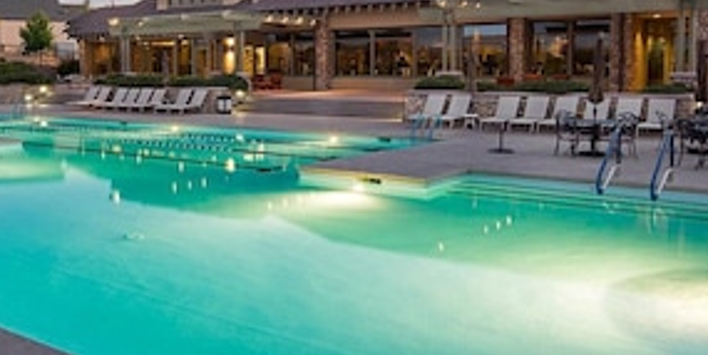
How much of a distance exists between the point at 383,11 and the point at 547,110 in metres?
10.9

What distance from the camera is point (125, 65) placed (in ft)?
106

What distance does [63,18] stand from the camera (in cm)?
5233

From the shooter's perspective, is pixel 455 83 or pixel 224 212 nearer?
pixel 224 212

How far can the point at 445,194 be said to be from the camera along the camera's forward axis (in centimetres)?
1181

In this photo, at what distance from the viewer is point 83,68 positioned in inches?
1497

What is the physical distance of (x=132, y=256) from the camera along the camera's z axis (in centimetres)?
827

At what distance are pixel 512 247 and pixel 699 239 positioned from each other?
6.74 feet

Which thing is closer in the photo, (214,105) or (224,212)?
(224,212)

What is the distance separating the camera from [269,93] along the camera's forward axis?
1176 inches

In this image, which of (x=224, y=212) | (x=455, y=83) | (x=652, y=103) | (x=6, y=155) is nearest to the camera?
(x=224, y=212)

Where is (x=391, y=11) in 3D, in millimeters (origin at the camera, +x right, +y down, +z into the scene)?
(1204, -5730, 28869)

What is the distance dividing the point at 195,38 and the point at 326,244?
26.2m

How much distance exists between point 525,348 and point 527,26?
2196 cm

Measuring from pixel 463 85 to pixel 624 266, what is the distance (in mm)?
13962

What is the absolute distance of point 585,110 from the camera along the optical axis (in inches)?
757

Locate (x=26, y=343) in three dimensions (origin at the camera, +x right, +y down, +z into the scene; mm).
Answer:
(-1855, 952, 4469)

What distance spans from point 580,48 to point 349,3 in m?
7.33

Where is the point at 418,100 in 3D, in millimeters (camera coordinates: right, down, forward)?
(1593, -1996, 21847)

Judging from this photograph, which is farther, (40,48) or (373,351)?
(40,48)

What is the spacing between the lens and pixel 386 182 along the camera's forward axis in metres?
12.2

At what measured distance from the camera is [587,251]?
29.6 feet

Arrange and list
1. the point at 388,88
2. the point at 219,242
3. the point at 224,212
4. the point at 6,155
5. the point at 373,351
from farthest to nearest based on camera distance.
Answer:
the point at 388,88
the point at 6,155
the point at 224,212
the point at 219,242
the point at 373,351
